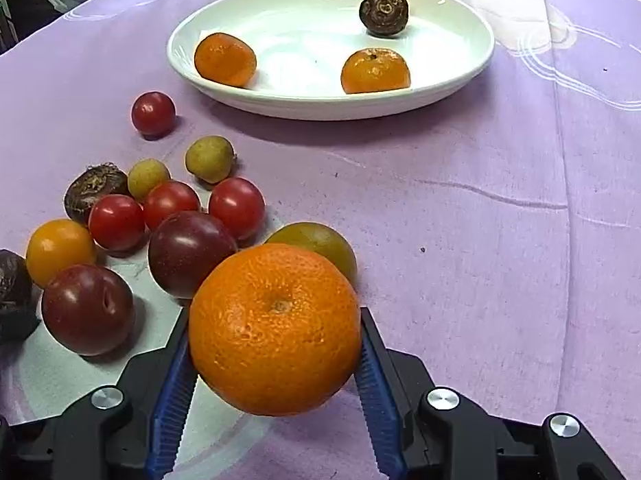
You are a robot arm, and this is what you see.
Query: Quick one: depth of the tangerine?
1. 141 mm
2. 293 mm
3. 203 mm
4. 97 mm
Result: 4.
Query: From this photo, how wide is the tangerine?
1. 22 mm
2. 46 mm
Result: 2.
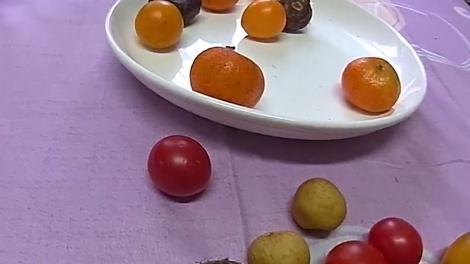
Query: Quick one: depth of the lone red tomato?
1. 171 mm
2. 110 mm
Result: 1.
Query: From this photo, how wide is the lone red tomato?
Result: 32 mm
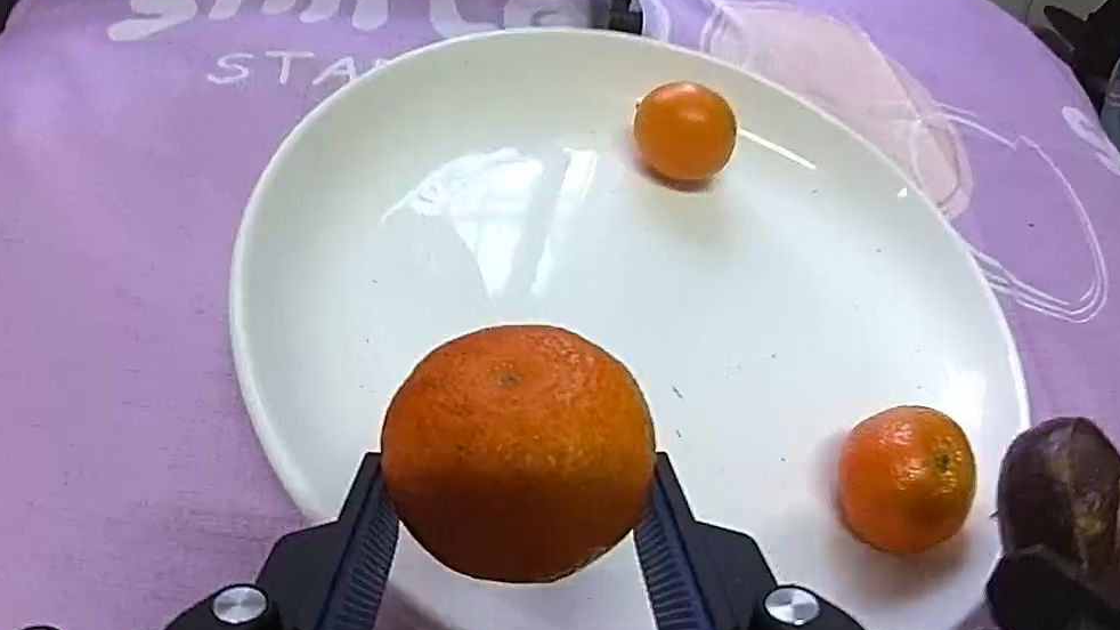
Query: Quick one: depth of the small orange fruit?
1. 89 mm
2. 148 mm
3. 246 mm
4. 410 mm
Result: 3.
Query: From this photo, how wide is the big orange mandarin?
1. 41 mm
2. 27 mm
3. 17 mm
4. 62 mm
Result: 1.
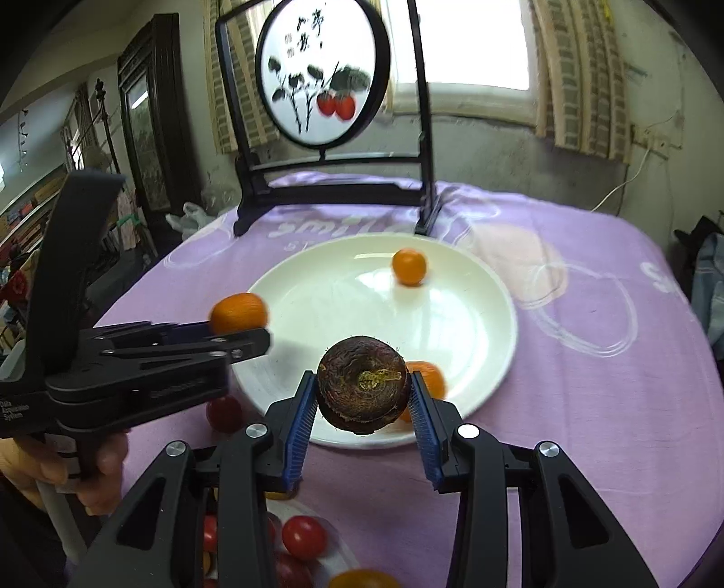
Query: Quick one: depth of the dark brown round fruit?
1. 66 mm
2. 104 mm
3. 260 mm
4. 165 mm
Result: 2.
Query: From this photo, how wide is the dark brown round fruit?
1. 8 mm
2. 36 mm
3. 77 mm
4. 17 mm
Result: 2.
